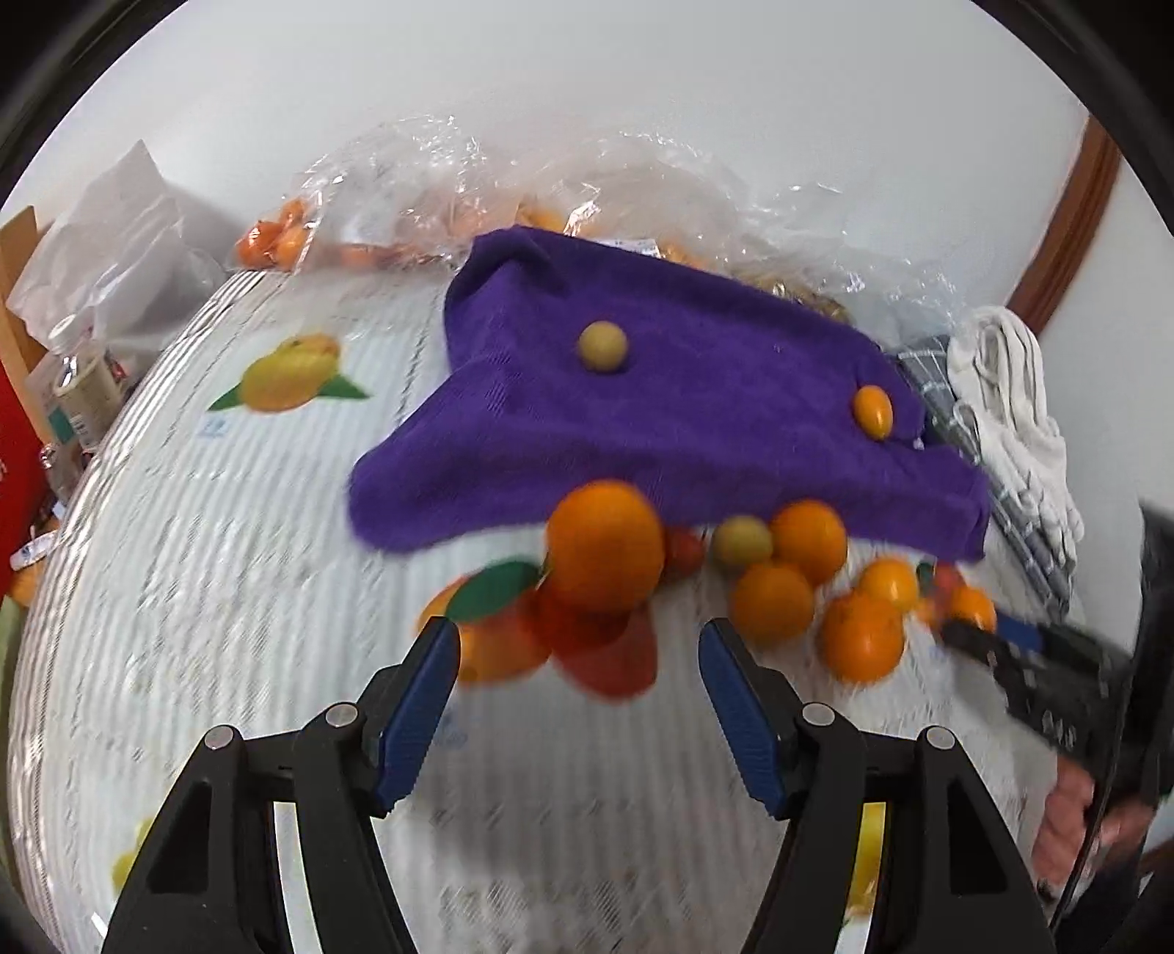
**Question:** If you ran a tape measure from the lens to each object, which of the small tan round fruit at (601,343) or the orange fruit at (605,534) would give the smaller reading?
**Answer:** the orange fruit

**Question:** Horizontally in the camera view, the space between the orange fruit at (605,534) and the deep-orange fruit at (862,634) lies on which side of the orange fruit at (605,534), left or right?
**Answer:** right

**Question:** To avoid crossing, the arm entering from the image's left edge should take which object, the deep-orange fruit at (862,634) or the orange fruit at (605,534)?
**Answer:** the orange fruit

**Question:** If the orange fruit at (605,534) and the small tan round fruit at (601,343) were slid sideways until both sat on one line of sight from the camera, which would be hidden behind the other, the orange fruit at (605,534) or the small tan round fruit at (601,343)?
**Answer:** the small tan round fruit

